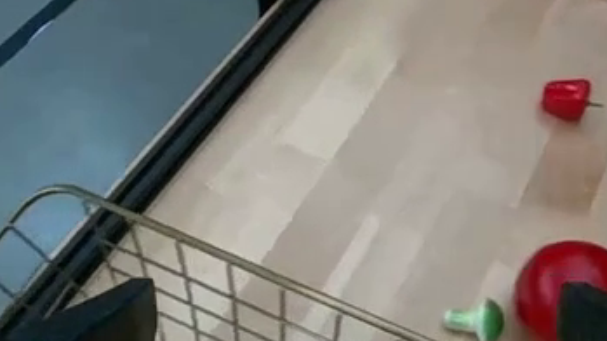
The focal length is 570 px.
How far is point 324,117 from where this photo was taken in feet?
1.546

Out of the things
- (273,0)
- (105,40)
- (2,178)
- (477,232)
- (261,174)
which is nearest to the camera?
(477,232)

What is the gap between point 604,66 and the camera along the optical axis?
1.618 ft

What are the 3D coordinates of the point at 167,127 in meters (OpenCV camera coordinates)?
(-0.107, -0.033, 0.452)

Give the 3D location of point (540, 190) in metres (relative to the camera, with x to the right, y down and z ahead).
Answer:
(0.179, 0.015, 0.423)

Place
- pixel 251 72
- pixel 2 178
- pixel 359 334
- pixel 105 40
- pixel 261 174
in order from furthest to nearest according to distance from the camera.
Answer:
pixel 105 40, pixel 2 178, pixel 251 72, pixel 261 174, pixel 359 334

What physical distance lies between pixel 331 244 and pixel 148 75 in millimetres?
1379

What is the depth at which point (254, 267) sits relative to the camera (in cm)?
26.0

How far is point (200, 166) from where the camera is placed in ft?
1.469

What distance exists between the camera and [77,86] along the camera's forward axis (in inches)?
65.05

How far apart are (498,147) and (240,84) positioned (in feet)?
0.718

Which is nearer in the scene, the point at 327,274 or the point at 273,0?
the point at 327,274

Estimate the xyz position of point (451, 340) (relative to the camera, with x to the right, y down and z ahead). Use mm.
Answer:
(97, 111, 361)

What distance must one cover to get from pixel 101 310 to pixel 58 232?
55.98 inches

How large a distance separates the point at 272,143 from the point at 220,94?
61 millimetres

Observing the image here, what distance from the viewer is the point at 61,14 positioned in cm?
183.0

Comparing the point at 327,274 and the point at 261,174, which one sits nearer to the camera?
the point at 327,274

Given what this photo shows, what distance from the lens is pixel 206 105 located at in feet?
1.529

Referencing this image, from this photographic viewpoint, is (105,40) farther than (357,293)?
Yes

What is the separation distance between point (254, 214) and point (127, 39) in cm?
148.2

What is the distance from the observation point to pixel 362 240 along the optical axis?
1.329 feet

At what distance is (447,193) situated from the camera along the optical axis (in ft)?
1.392

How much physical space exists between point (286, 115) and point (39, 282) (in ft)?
0.741
